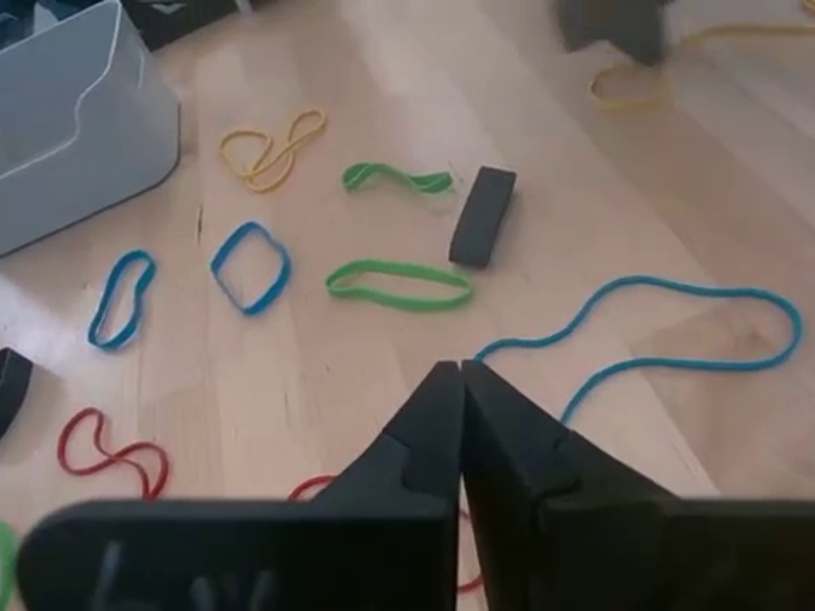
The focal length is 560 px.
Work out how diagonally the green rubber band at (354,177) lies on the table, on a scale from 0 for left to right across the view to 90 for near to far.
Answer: 19 degrees
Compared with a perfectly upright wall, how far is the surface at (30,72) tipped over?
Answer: 2 degrees
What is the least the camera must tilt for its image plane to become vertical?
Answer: 52 degrees
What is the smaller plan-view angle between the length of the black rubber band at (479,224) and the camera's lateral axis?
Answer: 67 degrees
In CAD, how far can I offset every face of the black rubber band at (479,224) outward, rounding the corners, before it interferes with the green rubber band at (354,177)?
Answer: 0.024 meters
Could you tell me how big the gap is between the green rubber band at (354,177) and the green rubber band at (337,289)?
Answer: 0.050 meters
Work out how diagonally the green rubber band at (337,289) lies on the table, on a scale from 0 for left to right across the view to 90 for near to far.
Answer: 24 degrees
